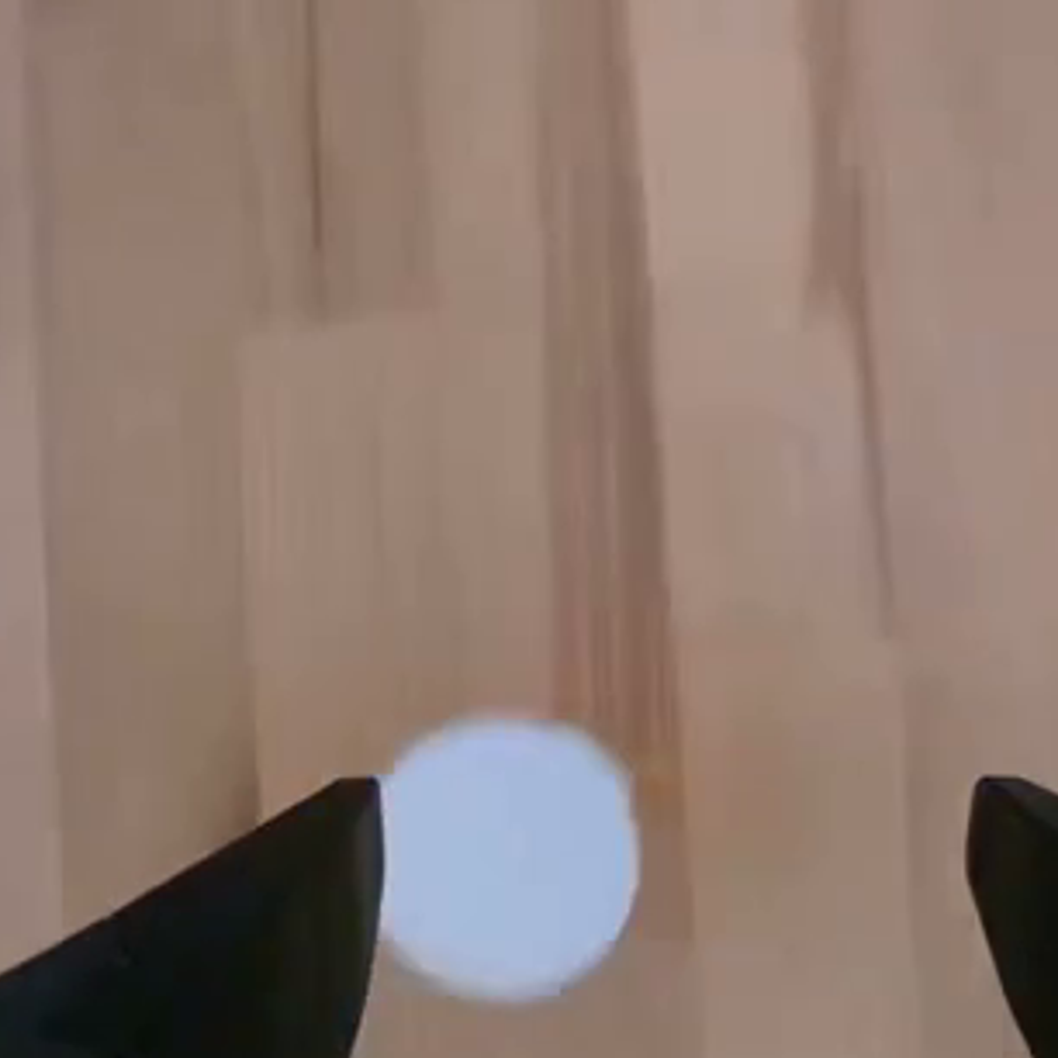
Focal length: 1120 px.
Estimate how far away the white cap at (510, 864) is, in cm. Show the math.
Real size ≈ 4.5 cm
Edge pixels: (507, 716), (514, 1000)
Size in pixels = √((514 - 507)² + (1000 - 716)²) = 284 px
Depth = focal length · real size / size in pixels = 1120 · 4.5 / 284 = 17.7 cm
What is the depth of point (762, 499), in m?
0.241
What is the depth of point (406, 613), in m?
0.245
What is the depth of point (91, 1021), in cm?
6.1
